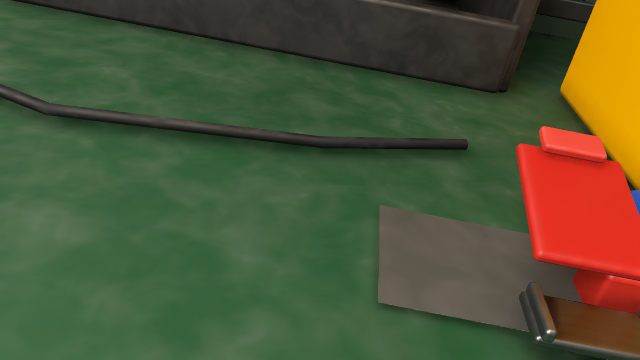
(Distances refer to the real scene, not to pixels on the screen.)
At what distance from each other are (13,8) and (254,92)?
1.284 feet

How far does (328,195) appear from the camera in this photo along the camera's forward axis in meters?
0.47

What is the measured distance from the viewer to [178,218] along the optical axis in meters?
0.41

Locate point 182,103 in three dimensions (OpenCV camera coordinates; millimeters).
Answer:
(-147, -82, 579)

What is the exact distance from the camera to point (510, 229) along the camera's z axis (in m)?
0.47

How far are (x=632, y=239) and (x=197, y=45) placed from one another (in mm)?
579

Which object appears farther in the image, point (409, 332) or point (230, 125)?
point (230, 125)

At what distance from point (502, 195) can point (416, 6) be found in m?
0.32

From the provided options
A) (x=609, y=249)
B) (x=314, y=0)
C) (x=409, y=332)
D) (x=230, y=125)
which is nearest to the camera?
(x=409, y=332)

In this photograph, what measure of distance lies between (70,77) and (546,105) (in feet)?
2.03

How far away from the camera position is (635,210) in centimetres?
39.8

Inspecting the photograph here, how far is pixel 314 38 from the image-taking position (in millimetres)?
755

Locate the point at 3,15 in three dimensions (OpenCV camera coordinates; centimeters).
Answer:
(-42.2, -21.9, 72.1)

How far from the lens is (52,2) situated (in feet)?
2.52

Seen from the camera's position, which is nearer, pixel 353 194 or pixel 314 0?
pixel 353 194

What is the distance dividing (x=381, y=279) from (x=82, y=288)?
0.19m

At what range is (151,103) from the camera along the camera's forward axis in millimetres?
566

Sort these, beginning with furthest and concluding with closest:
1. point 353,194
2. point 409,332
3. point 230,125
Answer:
point 230,125
point 353,194
point 409,332

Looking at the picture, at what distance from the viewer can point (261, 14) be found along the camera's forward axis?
0.75m

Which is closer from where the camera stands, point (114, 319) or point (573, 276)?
point (114, 319)

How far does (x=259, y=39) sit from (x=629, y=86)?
1.544 ft

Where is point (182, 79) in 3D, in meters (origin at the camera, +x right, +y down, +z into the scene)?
(-0.161, -0.118, 0.634)

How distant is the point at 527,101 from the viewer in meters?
0.77
